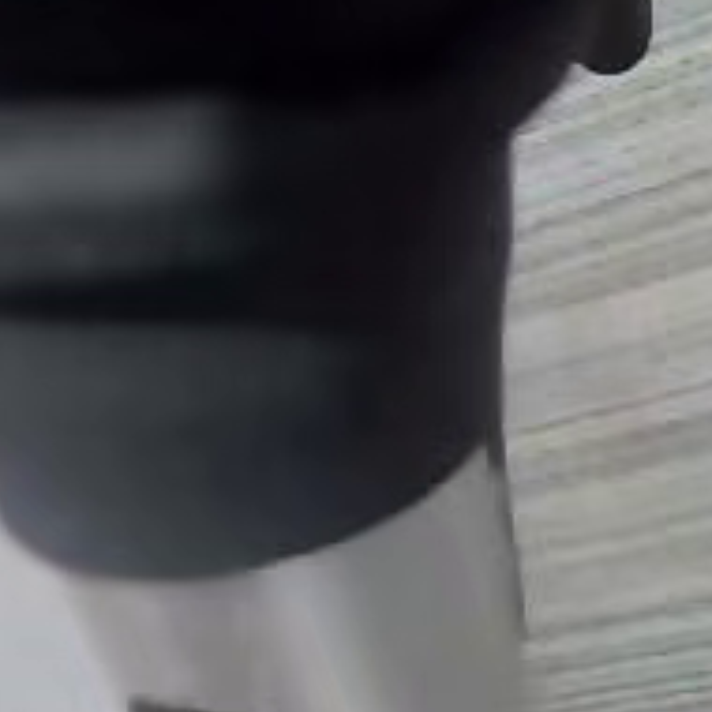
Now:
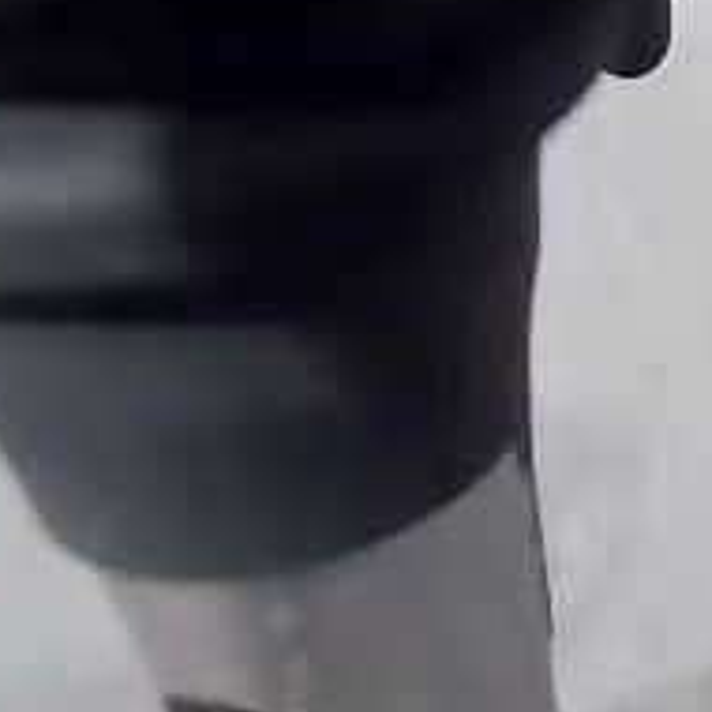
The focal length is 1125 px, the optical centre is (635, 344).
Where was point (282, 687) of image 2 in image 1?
on the gripper
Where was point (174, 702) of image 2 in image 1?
on the gripper
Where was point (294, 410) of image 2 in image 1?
on the gripper
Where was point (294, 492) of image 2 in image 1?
on the gripper
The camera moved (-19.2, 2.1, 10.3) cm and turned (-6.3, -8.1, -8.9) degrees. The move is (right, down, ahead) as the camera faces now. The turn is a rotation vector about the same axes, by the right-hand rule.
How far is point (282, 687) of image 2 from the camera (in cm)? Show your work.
Match in image 1: it moves with the camera, so can't triangulate
Depth ≈ 7.5 cm
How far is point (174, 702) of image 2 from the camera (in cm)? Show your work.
Match in image 1: it moves with the camera, so can't triangulate
Depth ≈ 7.9 cm
